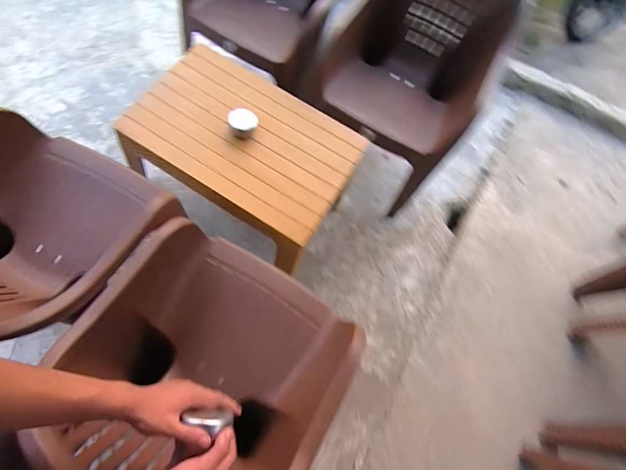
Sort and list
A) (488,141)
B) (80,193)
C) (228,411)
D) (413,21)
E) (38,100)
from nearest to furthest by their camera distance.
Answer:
1. (228,411)
2. (80,193)
3. (413,21)
4. (38,100)
5. (488,141)

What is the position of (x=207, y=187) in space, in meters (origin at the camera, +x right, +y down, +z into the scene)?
(-0.318, -0.143, 1.040)

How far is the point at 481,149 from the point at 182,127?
1.43 meters

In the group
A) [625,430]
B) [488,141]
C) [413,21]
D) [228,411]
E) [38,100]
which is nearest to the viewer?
[228,411]

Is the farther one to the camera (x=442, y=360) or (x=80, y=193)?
(x=442, y=360)

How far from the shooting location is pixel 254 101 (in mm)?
1180

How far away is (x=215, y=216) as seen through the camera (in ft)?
4.76

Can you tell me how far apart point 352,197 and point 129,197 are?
3.124ft

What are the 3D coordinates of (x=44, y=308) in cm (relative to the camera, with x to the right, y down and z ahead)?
(-52.0, 14.3, 64.1)

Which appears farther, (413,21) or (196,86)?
(413,21)

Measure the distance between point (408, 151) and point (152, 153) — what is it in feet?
2.78

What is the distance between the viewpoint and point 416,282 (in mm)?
1513

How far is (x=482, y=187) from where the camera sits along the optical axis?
70.06 inches

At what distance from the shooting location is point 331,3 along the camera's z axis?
4.012 feet

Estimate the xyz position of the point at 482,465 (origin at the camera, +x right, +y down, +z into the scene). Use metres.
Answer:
(0.561, 0.771, 1.254)

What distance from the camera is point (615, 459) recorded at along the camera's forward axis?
1.16m

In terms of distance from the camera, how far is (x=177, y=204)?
869 millimetres

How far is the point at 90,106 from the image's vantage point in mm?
1509

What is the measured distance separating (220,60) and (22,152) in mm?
669

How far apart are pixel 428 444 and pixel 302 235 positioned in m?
0.84

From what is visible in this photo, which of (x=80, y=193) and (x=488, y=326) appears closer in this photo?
(x=80, y=193)

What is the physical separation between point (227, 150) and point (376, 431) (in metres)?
1.08

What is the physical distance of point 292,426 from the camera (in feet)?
2.68
